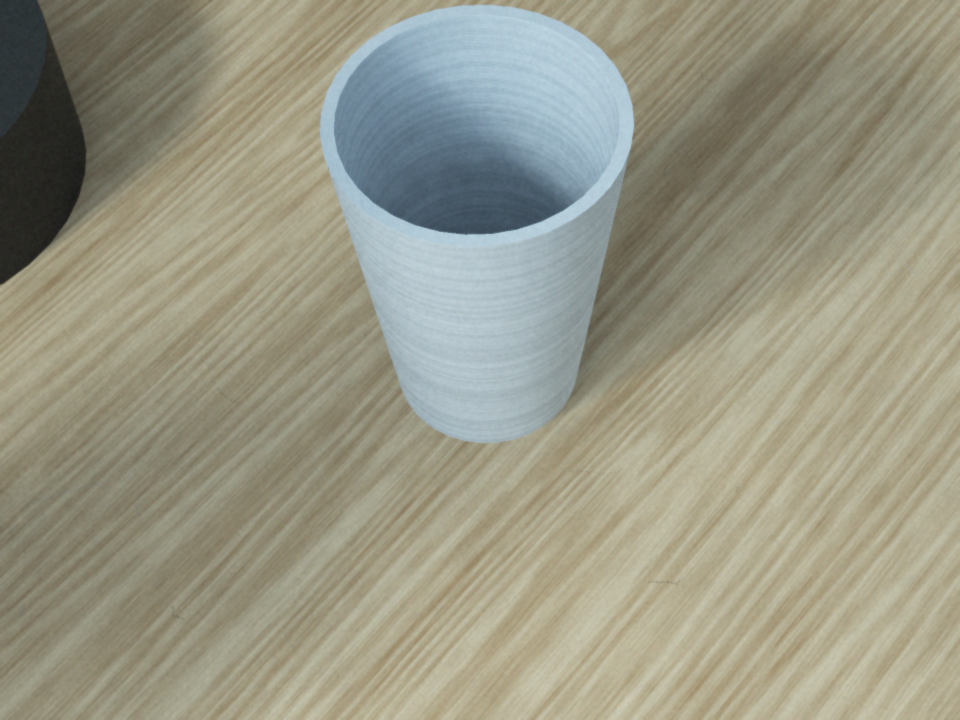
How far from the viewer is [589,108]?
0.39 m

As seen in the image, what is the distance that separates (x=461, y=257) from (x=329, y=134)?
42 millimetres

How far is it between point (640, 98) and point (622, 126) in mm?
138

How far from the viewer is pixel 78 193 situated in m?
0.49

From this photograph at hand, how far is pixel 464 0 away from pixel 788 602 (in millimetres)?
218

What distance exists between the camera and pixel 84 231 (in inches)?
19.04

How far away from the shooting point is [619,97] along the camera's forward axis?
0.37m

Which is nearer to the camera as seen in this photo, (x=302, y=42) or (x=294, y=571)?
(x=294, y=571)

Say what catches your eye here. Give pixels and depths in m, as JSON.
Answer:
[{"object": "cup", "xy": [474, 165], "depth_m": 0.426}]

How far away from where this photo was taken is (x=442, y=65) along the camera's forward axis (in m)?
0.40

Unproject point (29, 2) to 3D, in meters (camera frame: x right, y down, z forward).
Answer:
(-0.122, -0.097, 0.466)

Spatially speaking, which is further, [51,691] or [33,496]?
[33,496]

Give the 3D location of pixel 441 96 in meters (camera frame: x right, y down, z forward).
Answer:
(-0.009, -0.062, 0.406)

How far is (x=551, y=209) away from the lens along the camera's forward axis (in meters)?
0.43

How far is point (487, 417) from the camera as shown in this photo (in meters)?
0.43

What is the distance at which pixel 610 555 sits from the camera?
1.394 feet

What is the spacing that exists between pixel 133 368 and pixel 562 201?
0.412 feet

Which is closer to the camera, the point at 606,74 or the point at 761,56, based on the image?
the point at 606,74
